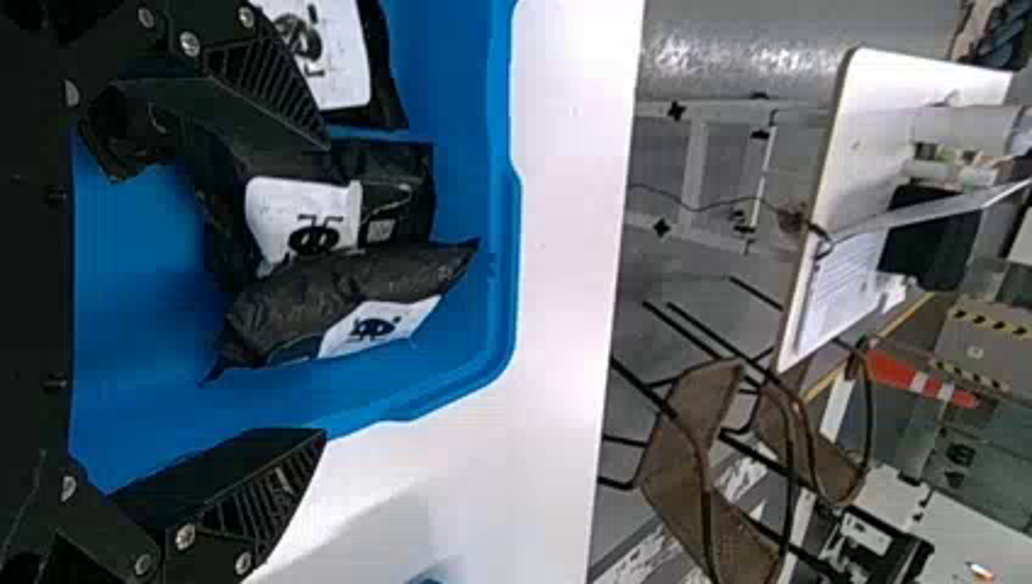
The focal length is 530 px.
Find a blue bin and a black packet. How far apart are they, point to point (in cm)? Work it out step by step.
Blue bin: at (149, 419), depth ~ 23.8 cm
Black packet: at (285, 312), depth ~ 22.3 cm
Difference across the image ~ 8.6 cm
Depth difference = 23.8 - 22.3 = 1.5 cm
Distance = sqrt(difference across the image**2 + depth difference**2) = sqrt(8.6**2 + 1.5**2) = 8.7 cm
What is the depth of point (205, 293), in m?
0.26
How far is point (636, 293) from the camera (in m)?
1.96
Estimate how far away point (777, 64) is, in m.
2.11
